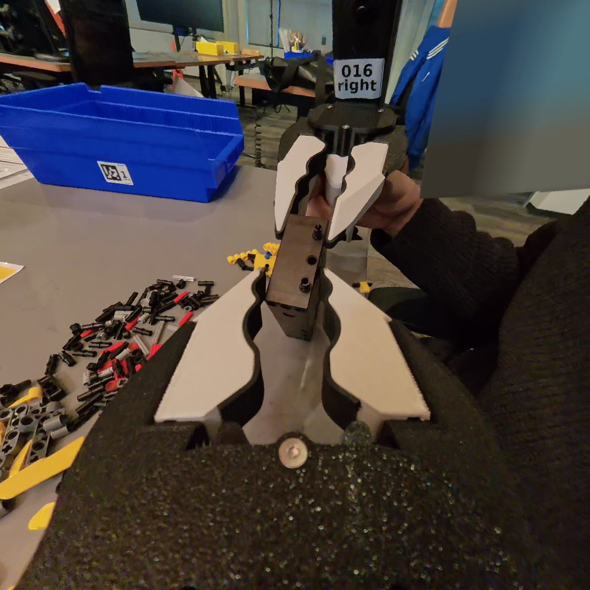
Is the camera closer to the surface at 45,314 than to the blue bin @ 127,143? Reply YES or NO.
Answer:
YES
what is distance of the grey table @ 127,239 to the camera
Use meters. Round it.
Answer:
0.31 m
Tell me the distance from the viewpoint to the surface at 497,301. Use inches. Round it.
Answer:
11 in
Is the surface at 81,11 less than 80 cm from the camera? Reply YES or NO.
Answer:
NO
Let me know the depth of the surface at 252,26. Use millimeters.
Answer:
4751 mm
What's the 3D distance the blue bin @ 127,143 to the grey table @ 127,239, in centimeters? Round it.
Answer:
13 cm
